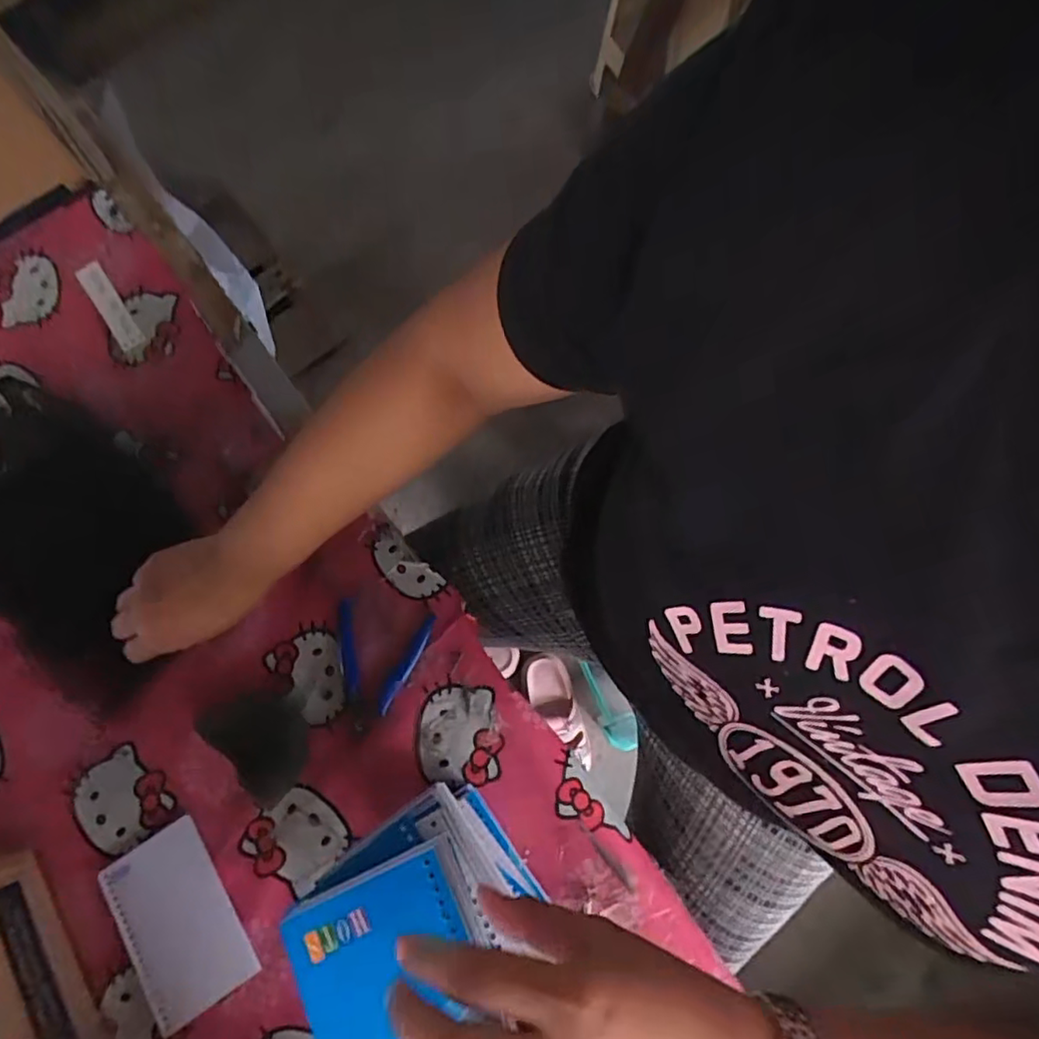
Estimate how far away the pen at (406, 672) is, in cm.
53.0
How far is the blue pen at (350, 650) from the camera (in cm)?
53.7
